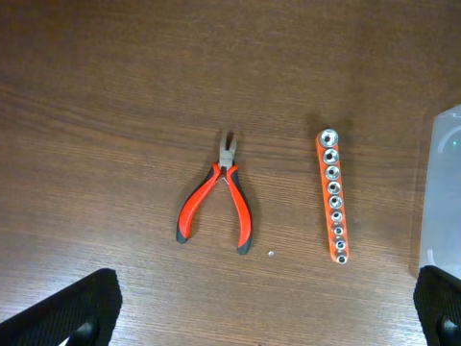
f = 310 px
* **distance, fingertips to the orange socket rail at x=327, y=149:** 19.2 cm
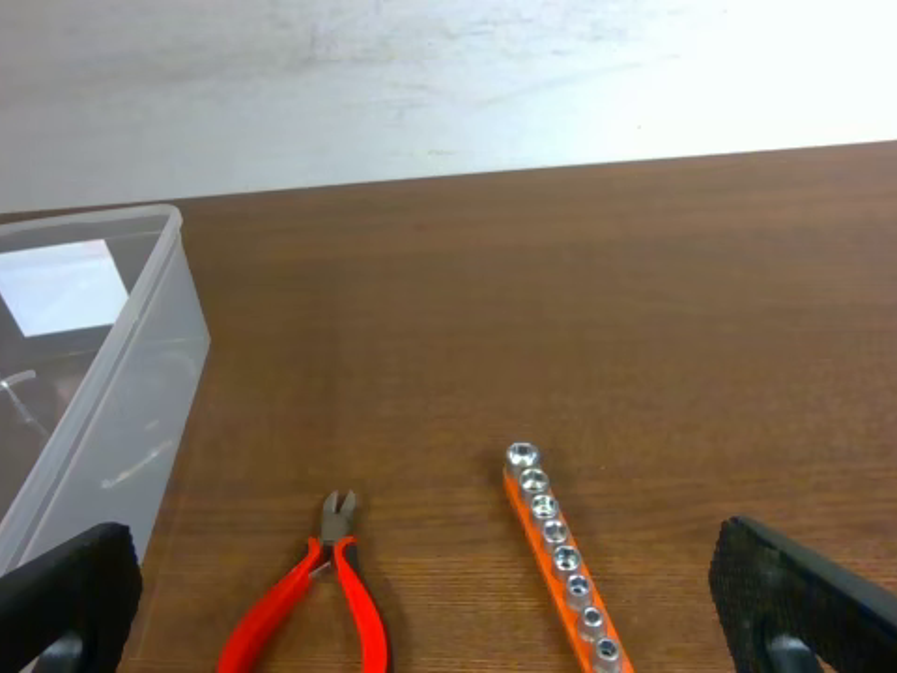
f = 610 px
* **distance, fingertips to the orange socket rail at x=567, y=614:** 16.7 cm
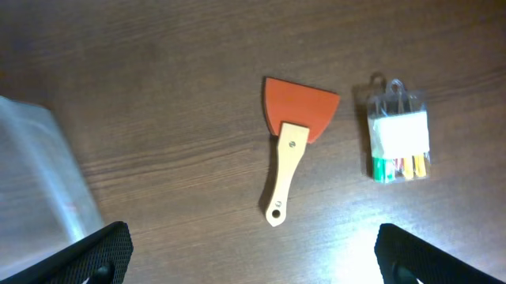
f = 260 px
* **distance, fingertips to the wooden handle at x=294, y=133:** 23.6 cm
